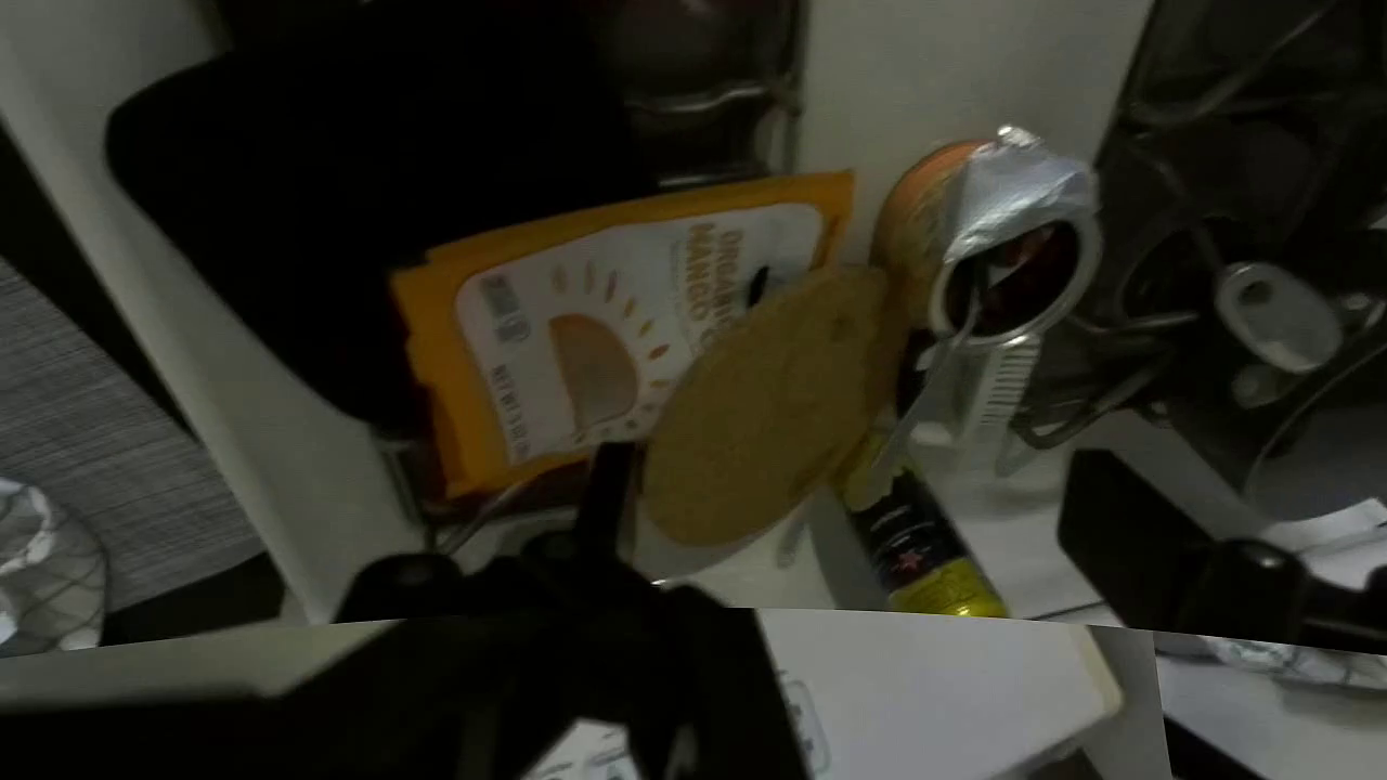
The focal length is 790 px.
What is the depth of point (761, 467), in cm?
42.9
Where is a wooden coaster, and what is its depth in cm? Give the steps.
Pixel: (782, 393)
Endpoints: (660, 526), (889, 285)
Apparent size = √((889 − 660)² + (526 − 285)²) = 332 px
Physical size ≈ 17.0 cm
Distance from the camera = focal length × physical size ÷ apparent size = 790 × 17.0 ÷ 332 = 40.5 cm
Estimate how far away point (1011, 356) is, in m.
0.441
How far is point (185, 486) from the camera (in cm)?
61.3
